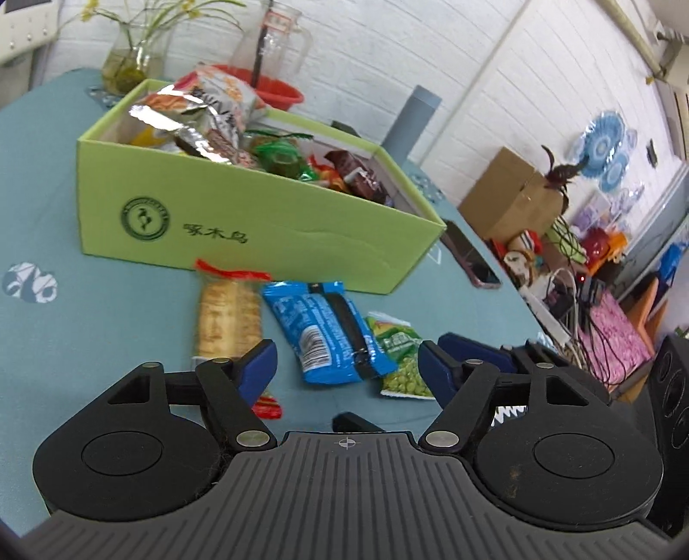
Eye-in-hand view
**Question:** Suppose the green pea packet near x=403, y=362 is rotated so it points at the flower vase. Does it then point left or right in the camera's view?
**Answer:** Left.

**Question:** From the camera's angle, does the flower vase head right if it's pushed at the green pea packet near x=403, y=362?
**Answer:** Yes.

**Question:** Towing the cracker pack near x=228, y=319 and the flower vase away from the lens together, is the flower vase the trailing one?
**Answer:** No.

